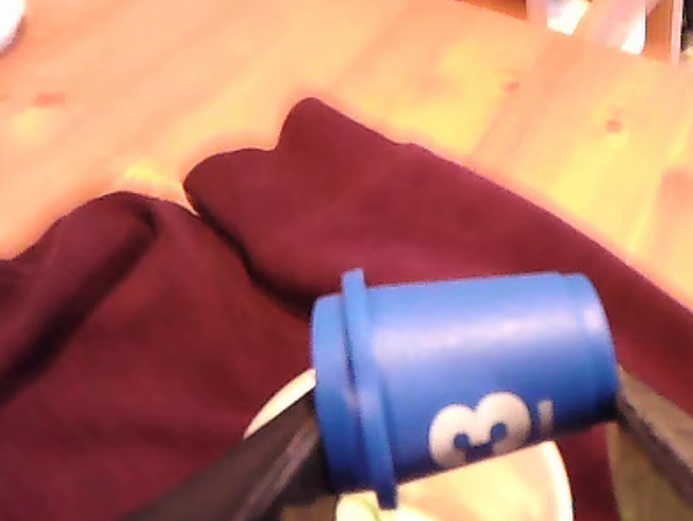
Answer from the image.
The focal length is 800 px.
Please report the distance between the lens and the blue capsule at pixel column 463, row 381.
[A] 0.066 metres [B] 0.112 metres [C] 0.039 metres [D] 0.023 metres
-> B
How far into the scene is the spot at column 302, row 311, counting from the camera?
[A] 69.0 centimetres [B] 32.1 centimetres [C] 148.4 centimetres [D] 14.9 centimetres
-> B
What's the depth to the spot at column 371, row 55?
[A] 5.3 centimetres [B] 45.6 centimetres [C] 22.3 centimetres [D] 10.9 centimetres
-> B
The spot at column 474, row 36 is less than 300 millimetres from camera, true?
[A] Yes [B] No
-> B
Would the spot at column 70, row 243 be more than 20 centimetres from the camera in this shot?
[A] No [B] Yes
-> B
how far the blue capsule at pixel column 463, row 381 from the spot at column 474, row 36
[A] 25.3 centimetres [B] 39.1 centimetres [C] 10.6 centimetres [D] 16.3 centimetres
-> B
